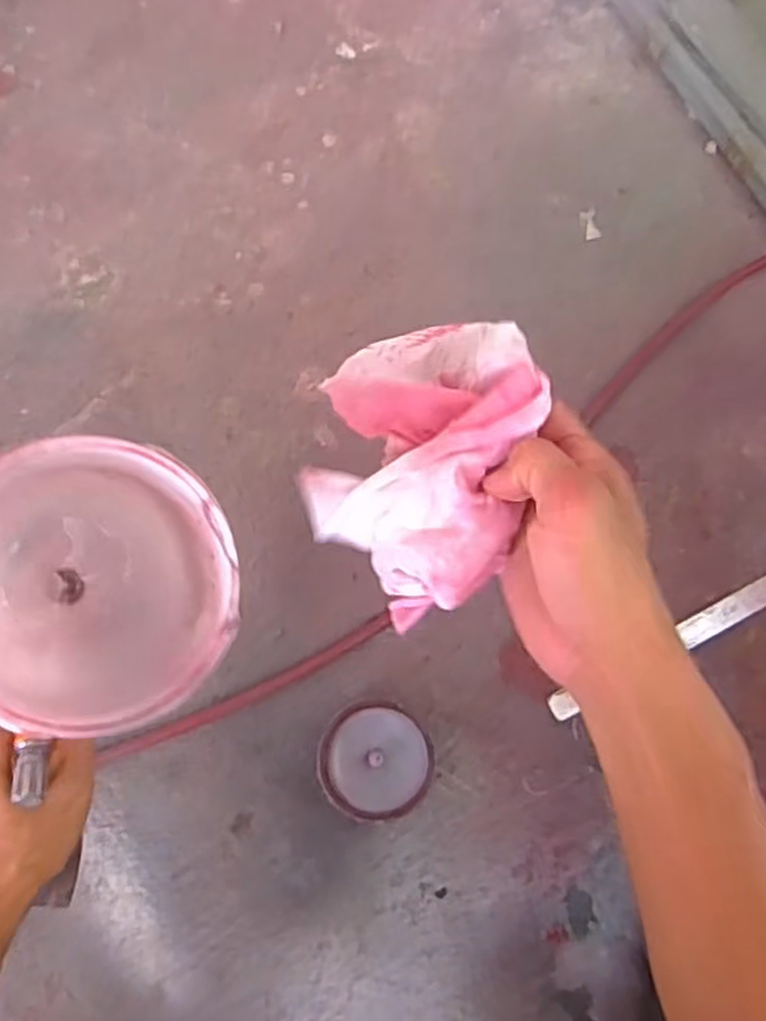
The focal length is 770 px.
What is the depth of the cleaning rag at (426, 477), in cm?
39.4
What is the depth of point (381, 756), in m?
0.699
